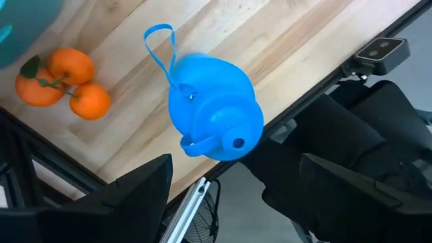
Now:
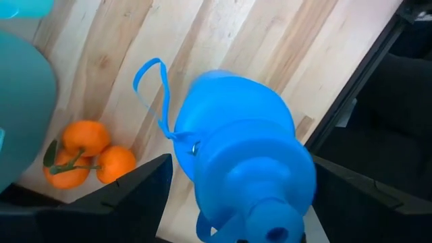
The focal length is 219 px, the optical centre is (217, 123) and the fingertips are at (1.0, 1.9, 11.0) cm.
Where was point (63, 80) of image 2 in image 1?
[67, 5]
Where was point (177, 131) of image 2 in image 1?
[180, 82]
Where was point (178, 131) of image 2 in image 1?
[181, 82]
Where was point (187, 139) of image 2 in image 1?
[186, 89]
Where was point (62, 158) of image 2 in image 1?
[42, 75]
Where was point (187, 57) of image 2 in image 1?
[187, 34]
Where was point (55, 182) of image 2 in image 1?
[25, 94]
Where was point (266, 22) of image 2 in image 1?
[256, 34]
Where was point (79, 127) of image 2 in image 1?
[72, 54]
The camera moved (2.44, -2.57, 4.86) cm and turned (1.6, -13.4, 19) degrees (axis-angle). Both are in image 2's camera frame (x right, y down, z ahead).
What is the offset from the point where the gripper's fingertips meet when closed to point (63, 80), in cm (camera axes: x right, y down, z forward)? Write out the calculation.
Same point in image 1: (67, 5)
Lens distortion: small
Corrected for the turn = (67, 5) rotated by (-1.6, 13.4, -19) degrees = (110, 67)
Parallax in x = 110 - 63 = 47 px
Pixels from centre = 110 - 217 = -107 px
Depth = (focal length × move right - pixels from centre × move ahead) / parallax = (219 × 2.44 - (-107) × 4.86) / 47 = (534.36 - (-520.02)) / 47 = 1054.38 / 47 = 22.4 cm
Right of the camera ≈ -16.1 cm
Down from the camera ≈ -4.4 cm
From the fingertips = (right, down, depth) - fingertips = (-16.1, -4.4, 22.4) - (1.0, 1.9, 11.0) = (-17.1, -6.3, 11.4) cm
Between the fingers? no
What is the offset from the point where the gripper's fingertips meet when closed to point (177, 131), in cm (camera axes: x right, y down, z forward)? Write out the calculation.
Same point in image 1: (180, 82)
Lens distortion: small
Corrected for the turn = (180, 82) rotated by (-1.6, 13.4, -19) degrees = (221, 95)
Parallax in x = 221 - 177 = 44 px
Pixels from centre = 221 - 217 = 4 px
Depth = (focal length × move right - pixels from centre × move ahead) / parallax = (219 × 2.44 - 4 × 4.86) / 44 = (534.36 - 19.44) / 44 = 514.92 / 44 = 11.7 cm
Right of the camera = (x - centre x) × depth / focal length = (177 - 217) × 11.7 / 219 = -2.1 cm
Down from the camera = (y - centre y) × depth / focal length = (131 - 123) × 11.7 / 219 = 0.4 cm
From the fingertips = (right, down, depth) - fingertips = (-2.1, 0.4, 11.7) - (1.0, 1.9, 11.0) = (-3.1, -1.5, 0.7) cm
Between the fingers? maybe
